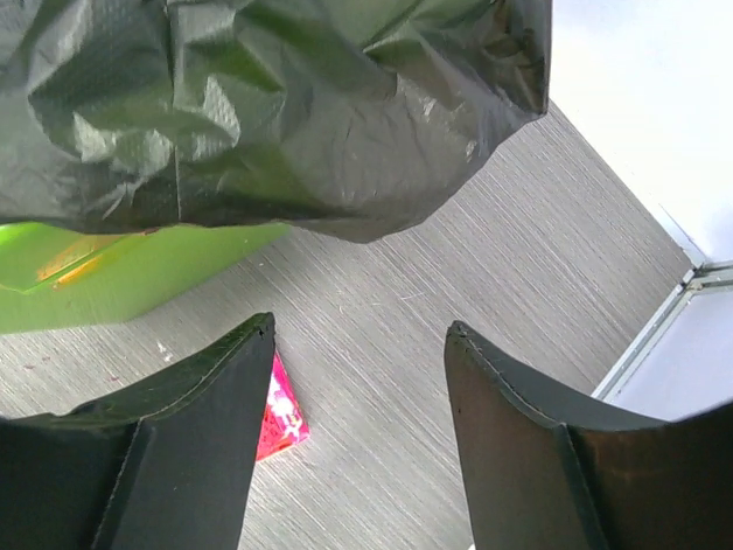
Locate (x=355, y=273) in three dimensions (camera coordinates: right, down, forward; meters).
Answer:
(-0.012, -0.001, 0.497)

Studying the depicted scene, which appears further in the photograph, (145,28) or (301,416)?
(301,416)

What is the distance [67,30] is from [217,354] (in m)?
0.07

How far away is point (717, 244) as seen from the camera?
59.0cm

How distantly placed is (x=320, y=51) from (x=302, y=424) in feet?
1.25

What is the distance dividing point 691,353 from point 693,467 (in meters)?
0.63

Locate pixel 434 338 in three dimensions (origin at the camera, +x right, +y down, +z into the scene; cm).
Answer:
(7.6, 7.0, 50.8)

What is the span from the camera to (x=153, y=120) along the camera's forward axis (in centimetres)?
9.8

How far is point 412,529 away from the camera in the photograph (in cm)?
47.7

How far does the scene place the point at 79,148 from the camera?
0.10 metres

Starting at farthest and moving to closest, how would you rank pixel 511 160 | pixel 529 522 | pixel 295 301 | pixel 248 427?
pixel 511 160 → pixel 295 301 → pixel 248 427 → pixel 529 522

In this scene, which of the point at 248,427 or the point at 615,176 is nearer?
the point at 248,427

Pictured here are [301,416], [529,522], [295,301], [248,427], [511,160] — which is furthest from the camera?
[511,160]

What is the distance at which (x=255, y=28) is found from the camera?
0.10 meters

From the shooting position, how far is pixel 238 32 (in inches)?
3.79

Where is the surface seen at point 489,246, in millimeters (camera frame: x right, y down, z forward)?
(145, -33, 536)

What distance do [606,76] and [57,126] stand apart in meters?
0.60

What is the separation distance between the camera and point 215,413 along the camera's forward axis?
0.308 feet

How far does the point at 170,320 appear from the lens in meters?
0.45

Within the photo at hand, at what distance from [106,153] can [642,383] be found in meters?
0.64

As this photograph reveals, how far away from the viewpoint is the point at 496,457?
0.09 m

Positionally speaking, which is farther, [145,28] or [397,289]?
[397,289]

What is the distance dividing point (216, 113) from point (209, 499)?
0.263ft
